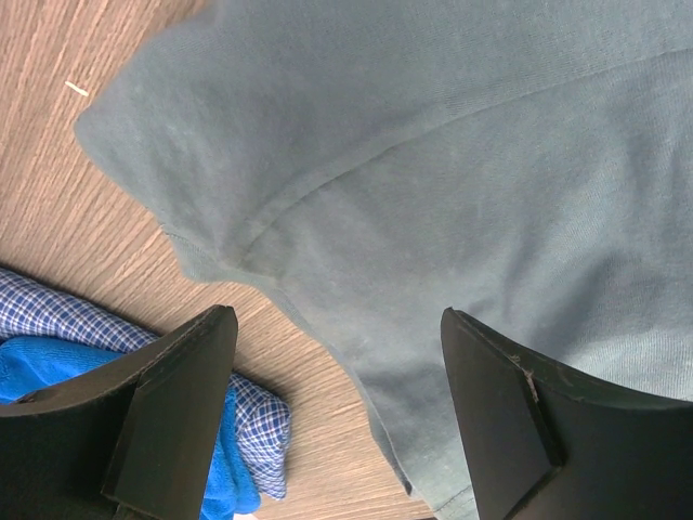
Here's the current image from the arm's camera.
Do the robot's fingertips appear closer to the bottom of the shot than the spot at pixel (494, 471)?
no
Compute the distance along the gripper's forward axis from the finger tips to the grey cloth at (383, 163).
about 46 mm
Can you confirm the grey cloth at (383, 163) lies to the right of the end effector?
yes
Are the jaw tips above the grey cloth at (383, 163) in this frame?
no
